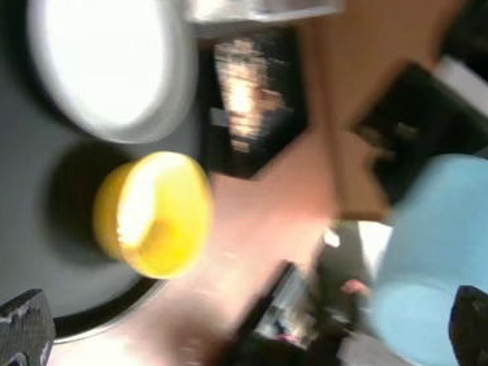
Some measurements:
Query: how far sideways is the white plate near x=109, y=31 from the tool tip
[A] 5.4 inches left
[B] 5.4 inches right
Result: A
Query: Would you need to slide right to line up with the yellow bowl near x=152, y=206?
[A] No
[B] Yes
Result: A
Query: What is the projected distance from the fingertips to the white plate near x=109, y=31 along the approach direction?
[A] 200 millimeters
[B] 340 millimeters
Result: B
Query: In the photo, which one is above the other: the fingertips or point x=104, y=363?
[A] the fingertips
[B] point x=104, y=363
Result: A
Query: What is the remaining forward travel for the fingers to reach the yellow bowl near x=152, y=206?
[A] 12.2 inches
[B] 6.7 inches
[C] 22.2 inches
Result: A
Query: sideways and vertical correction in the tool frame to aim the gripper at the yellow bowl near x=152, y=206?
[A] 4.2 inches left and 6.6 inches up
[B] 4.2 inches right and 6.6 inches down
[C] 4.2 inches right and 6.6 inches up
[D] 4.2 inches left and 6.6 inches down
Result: D
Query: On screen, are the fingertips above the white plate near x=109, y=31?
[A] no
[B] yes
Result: A
